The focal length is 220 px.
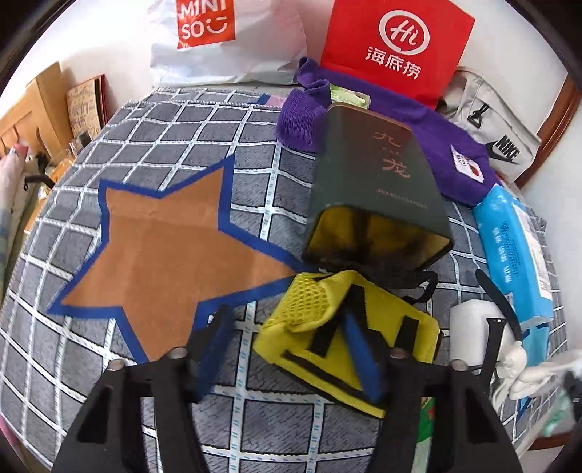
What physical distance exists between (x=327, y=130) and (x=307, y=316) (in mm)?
118

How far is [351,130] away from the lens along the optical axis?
0.123 m

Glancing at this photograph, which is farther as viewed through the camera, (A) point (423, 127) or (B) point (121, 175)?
(A) point (423, 127)

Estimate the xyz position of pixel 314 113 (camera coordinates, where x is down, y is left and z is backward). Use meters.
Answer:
(-0.116, -0.022, -0.160)

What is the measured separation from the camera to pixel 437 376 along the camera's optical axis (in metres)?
0.061

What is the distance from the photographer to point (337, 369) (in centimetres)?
9.2

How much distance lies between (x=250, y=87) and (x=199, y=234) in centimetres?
25.7

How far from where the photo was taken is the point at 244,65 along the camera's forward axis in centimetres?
22.1

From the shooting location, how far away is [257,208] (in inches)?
6.07

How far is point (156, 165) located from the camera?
0.163 metres

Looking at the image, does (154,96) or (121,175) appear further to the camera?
(154,96)

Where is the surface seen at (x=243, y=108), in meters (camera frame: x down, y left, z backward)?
(-0.173, 0.053, -0.224)

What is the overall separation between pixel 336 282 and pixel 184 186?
5.18 inches

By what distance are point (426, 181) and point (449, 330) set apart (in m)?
0.115

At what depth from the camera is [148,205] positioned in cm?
14.2

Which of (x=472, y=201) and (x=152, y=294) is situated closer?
(x=152, y=294)

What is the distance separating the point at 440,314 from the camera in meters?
0.139
